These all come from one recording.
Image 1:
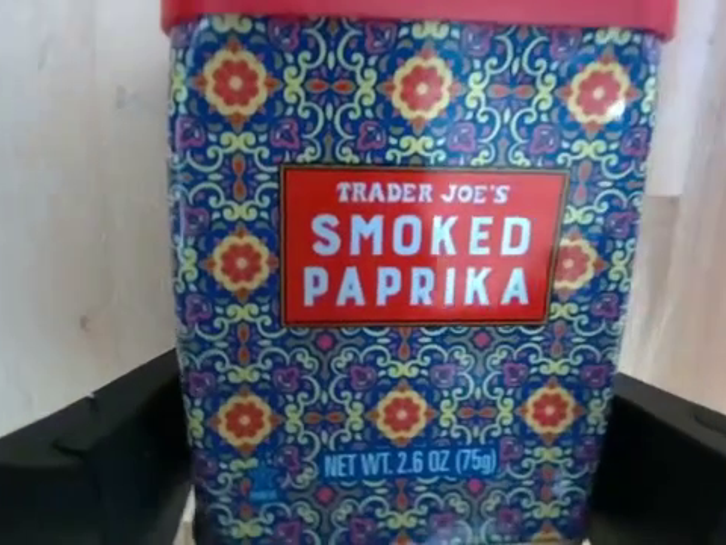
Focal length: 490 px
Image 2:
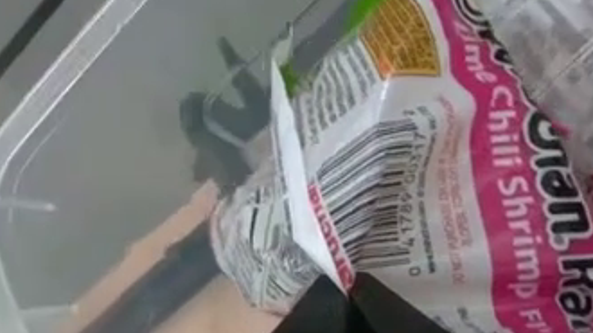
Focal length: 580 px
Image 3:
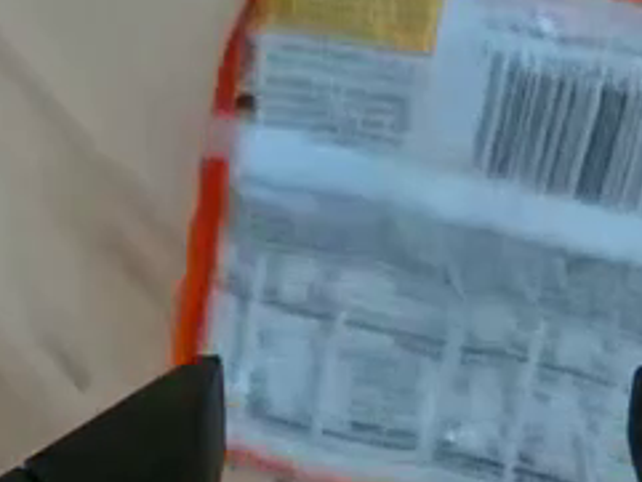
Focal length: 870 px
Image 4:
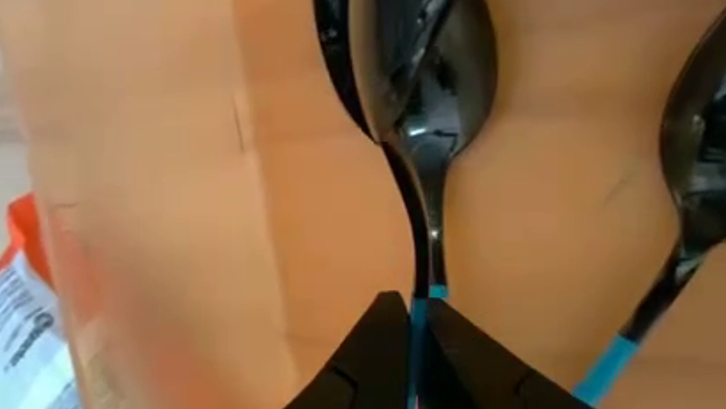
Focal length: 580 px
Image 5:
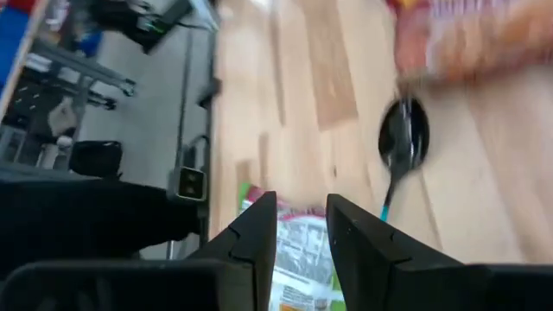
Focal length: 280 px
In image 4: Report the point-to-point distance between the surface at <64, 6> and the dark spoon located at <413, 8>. Approx. 15 cm
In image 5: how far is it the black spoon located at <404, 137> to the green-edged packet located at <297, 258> Approx. 13 cm
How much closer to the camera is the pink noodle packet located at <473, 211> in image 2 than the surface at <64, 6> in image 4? 8 cm
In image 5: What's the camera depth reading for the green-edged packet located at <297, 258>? Approx. 24 cm
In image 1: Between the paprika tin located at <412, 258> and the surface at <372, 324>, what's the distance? Approx. 1 cm
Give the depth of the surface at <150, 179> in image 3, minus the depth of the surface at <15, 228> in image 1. 9 cm
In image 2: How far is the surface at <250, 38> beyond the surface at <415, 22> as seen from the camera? Approx. 6 cm
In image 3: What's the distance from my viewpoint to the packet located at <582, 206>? Approx. 14 cm
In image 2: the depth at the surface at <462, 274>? Approx. 11 cm
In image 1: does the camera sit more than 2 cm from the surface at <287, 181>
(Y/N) Y
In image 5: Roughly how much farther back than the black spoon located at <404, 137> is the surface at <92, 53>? Approx. 288 cm
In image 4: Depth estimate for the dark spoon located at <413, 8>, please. Approx. 10 cm
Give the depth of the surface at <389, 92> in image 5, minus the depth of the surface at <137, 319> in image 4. 6 cm
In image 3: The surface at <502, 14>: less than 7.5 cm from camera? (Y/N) N
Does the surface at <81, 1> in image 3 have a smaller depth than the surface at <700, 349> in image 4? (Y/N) N
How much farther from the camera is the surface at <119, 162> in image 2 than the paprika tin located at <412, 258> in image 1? 13 cm
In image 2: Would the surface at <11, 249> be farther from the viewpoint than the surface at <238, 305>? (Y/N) N
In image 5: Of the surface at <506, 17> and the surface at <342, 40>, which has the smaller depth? The surface at <506, 17>
